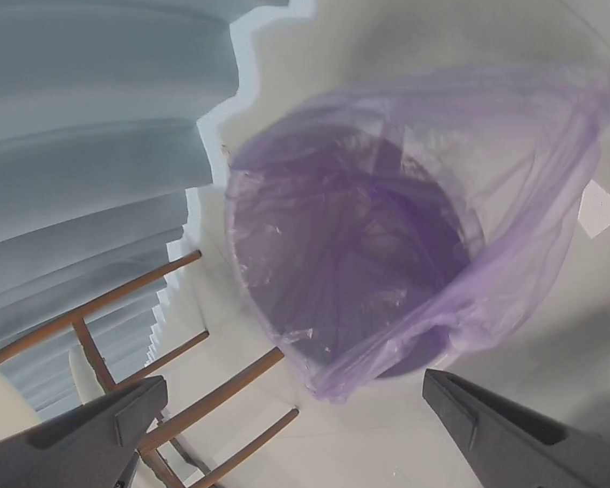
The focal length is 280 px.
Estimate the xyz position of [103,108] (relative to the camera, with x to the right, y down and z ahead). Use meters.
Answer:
(-0.328, -0.221, 0.364)

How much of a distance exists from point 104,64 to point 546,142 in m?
0.556

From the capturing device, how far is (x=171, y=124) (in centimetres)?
51.9

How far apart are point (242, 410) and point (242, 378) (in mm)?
737

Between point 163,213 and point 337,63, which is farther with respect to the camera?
point 163,213

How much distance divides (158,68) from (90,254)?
1.489 feet

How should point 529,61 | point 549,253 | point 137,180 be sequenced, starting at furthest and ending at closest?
point 137,180 → point 549,253 → point 529,61

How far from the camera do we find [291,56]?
400 millimetres

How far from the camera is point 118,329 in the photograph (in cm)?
105.0

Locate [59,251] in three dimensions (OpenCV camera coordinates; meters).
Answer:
(-0.539, 0.015, 0.487)

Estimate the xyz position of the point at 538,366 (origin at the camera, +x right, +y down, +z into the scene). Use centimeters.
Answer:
(35.2, 18.2, 32.2)

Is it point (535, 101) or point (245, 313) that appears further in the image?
point (245, 313)

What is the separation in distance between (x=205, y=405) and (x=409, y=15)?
2.179ft

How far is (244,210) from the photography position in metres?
0.264

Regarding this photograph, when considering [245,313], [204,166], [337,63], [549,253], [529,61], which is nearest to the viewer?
[529,61]

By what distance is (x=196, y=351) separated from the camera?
1098 millimetres

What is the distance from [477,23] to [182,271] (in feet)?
3.192

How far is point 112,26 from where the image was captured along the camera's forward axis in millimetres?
271

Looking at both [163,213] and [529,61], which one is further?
[163,213]

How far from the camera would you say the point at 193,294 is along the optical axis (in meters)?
0.911

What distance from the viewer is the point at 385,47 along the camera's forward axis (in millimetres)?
315

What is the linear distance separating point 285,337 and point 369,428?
534mm

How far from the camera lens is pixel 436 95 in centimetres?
30.5
